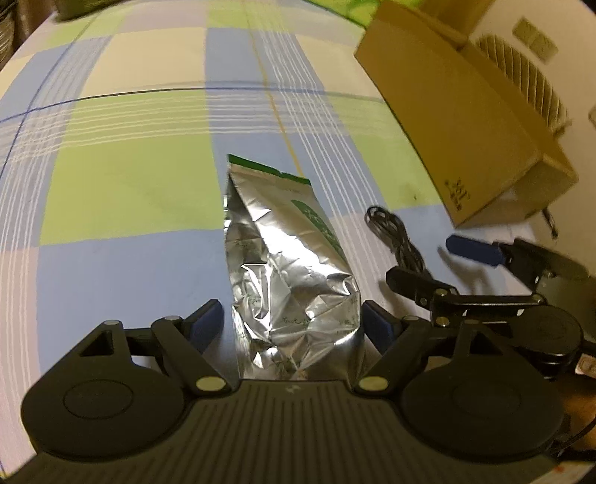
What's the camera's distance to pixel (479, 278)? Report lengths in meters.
0.252 meters
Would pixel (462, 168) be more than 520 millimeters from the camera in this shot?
no
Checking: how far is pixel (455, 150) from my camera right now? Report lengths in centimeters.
24.9 centimeters
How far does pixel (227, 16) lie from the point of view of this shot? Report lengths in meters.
0.353 meters
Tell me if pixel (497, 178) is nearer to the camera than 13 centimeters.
no
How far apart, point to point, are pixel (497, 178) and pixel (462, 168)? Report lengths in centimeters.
4.5 centimeters
